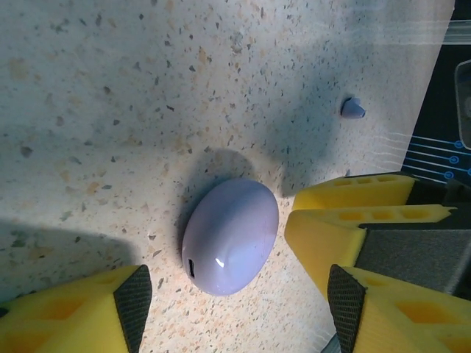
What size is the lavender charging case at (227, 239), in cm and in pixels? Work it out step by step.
Real size: about 4.7 cm
Edge pixels: (202, 291), (257, 181)
Apparent size = sqrt((257 - 202)^2 + (291 - 181)^2) = 123 px
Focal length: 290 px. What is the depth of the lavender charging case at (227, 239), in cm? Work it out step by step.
Depth = focal length * real size / apparent size = 290 * 4.7 / 123 = 11.1 cm
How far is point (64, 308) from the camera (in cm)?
6.4
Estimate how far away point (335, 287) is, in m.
0.088
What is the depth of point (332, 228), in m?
0.113
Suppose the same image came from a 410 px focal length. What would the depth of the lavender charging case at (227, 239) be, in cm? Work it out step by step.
Depth = focal length * real size / apparent size = 410 * 4.7 / 123 = 15.7 cm
